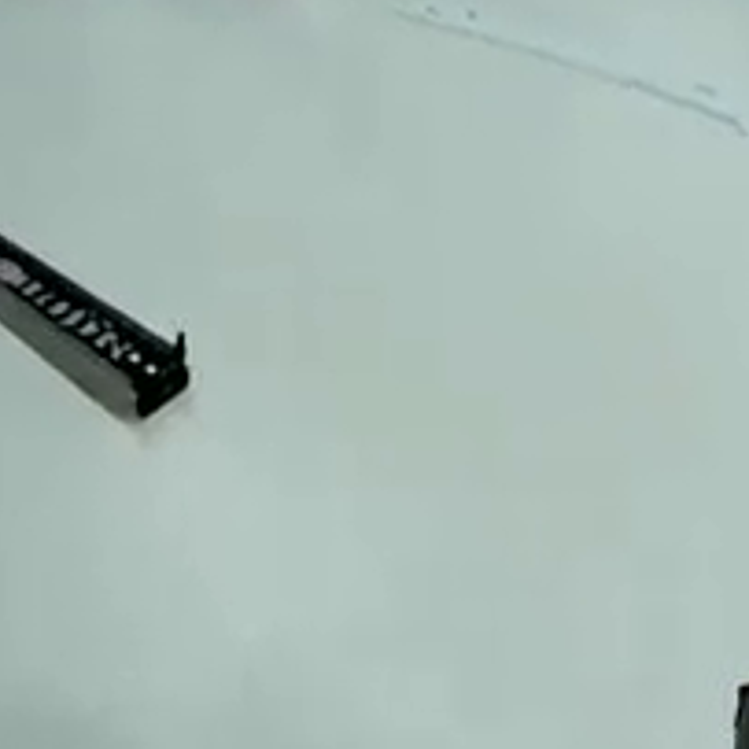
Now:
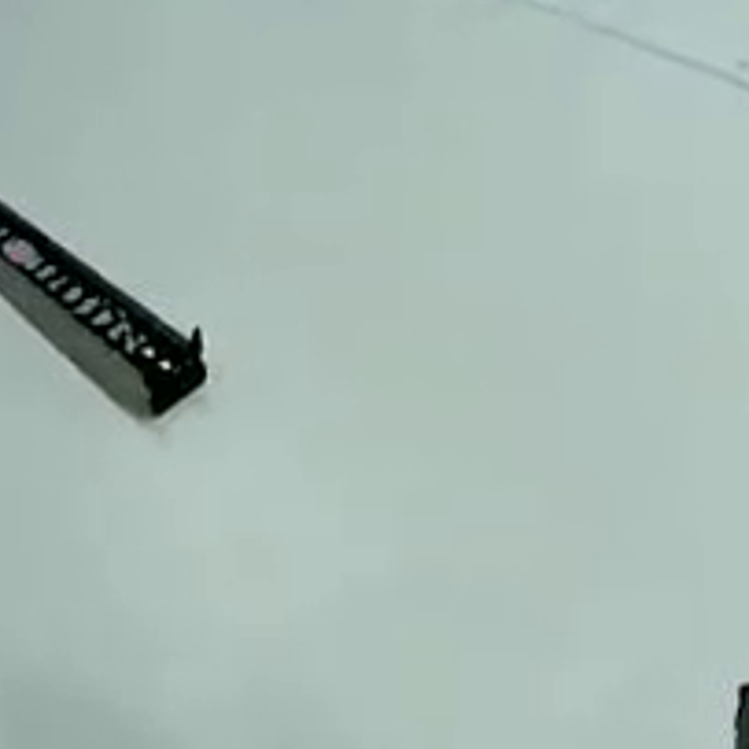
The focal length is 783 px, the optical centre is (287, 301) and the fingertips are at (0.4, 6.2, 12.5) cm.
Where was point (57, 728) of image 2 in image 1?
[51, 732]
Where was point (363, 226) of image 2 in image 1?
[334, 245]
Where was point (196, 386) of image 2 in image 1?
[180, 390]
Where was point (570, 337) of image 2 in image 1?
[537, 343]
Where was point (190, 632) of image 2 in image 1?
[182, 623]
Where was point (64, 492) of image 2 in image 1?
[53, 500]
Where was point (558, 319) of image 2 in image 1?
[526, 327]
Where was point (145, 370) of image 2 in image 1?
[132, 375]
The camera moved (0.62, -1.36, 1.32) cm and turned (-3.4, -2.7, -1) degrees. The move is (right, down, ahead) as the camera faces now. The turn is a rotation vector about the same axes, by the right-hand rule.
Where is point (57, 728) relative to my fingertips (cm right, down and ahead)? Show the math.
Match in image 1: (51, 732)
Lens distortion: too large to triangulate
Estimated depth ≈ 18.0 cm
Right of the camera ≈ -6.1 cm
Down from the camera ≈ 11.4 cm
Offset = (right, down, depth) - fingertips = (-6.1, 11.4, 18.0) - (0.4, 6.2, 12.5) = (-6.5, 5.2, 5.5) cm
Would closing now pinch that exact spot? no
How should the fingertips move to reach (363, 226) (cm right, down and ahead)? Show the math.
Match in image 1: (334, 245)
Lens distortion: small
Corrected for the turn = (334, 245) rotated by (3.4, 2.7, 1) degrees = (373, 199)
Shift in y = 199 - 226 = -27 px
Pixels from centre = 199 - 301 = -102 px
Depth = (focal length * move down - pixels from centre * move ahead) / shift = (783 * (-1.36) - (-102) * 1.32) / (-27) = (-1064.88 - (-134.64)) / (-27) = -930.24 / (-27) = 34.5 cm
Right of the camera = (x - centre x) * depth / focal length = (363 - 287) * 34.5 / 783 = 3.3 cm
Down from the camera = (y - centre y) * depth / focal length = (226 - 301) * 34.5 / 783 = -3.3 cm
Offset = (right, down, depth) - fingertips = (3.3, -3.3, 34.5) - (0.4, 6.2, 12.5) = (2.9, -9.5, 22.0) cm
Would closing now pinch that exact spot? no
